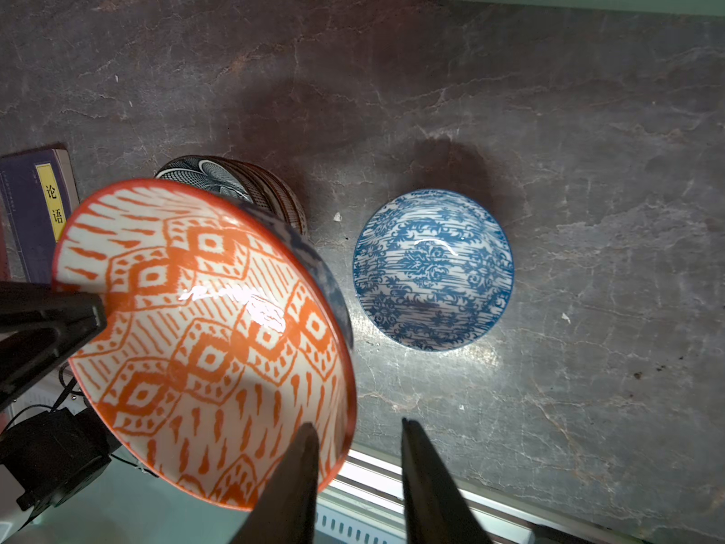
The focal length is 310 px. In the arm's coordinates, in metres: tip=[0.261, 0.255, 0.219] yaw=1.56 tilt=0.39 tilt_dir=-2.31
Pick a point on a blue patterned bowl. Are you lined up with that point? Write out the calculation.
Blue patterned bowl: pixel (434, 267)
Going straight down, the gripper lands at: (357, 441)
Error right in the image ≈ 0.012 m
Error up in the image ≈ 0.013 m
Image right, in the arm's axes = (cos(yaw), sin(yaw)) = (cos(1.56), sin(1.56)) = (0.011, 1.000)
Image up, in the arm's axes = (-sin(yaw), cos(yaw)) = (-1.000, 0.011)
Move = error right × image right + error up × image up = 0.012 × (0.011, 1.000) + 0.013 × (-1.000, 0.011) = (-0.013, 0.012) m
Goal = tip + move = (0.261, 0.255) + (-0.013, 0.012) = (0.248, 0.267) m
Distance to move = √((-0.013)² + 0.012²) = 0.018 m
Lined up (within 0.02 m)? 0.018 < 0.02, so yes
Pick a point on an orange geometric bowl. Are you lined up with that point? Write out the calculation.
Orange geometric bowl: pixel (217, 361)
Going straight down, the gripper lands at: (357, 441)
Error right in the image ≈ -0.082 m
Error up in the image ≈ -0.004 m
Image right, in the arm's axes = (cos(yaw), sin(yaw)) = (cos(1.56), sin(1.56)) = (0.011, 1.000)
Image up, in the arm's axes = (-sin(yaw), cos(yaw)) = (-1.000, 0.011)
Move = error right × image right + error up × image up = -0.082 × (0.011, 1.000) + (-0.004) × (-1.000, 0.011) = (0.003, -0.082) m
Goal = tip + move = (0.261, 0.255) + (0.003, -0.082) = (0.264, 0.173) m
Distance to move = √(0.003² + (-0.082)²) = 0.082 m
Lined up (within 0.02 m)? 0.082 ≥ 0.02, so no
